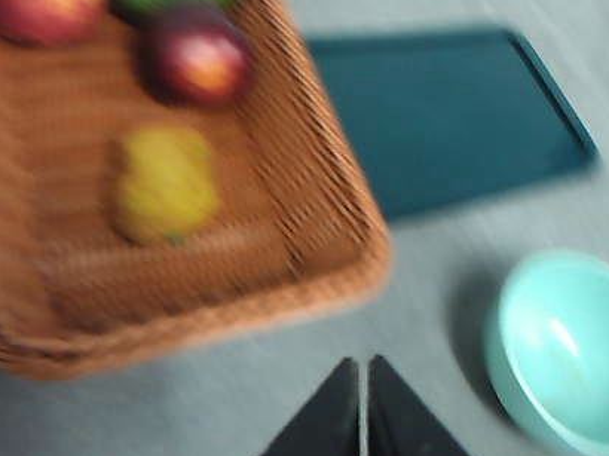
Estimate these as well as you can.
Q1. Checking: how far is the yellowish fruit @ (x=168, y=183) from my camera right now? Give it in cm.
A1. ~34.4 cm

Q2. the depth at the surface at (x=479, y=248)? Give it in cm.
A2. ~45.7 cm

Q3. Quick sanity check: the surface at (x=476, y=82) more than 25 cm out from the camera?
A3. yes

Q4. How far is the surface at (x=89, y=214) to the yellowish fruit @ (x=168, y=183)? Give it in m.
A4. ~0.057 m

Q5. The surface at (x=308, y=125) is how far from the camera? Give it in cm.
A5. ~39.2 cm

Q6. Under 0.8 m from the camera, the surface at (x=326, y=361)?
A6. yes

